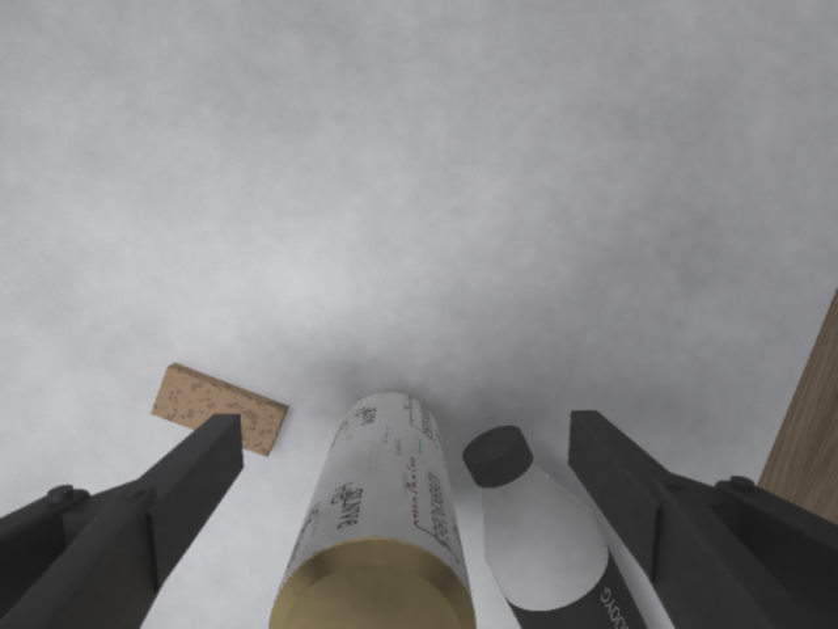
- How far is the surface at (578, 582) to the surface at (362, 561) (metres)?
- 0.13 m.
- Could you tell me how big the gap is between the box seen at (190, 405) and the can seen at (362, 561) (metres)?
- 0.03 m.
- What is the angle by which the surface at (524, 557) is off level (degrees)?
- 32 deg.
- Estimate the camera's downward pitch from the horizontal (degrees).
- 82 deg.
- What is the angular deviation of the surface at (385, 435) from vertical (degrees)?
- 0 deg.
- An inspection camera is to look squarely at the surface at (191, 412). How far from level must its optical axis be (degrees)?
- 90 deg.
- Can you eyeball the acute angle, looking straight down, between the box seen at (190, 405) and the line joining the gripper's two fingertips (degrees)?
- 23 deg.
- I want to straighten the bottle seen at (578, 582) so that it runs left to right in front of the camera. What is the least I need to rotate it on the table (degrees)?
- 63 deg.
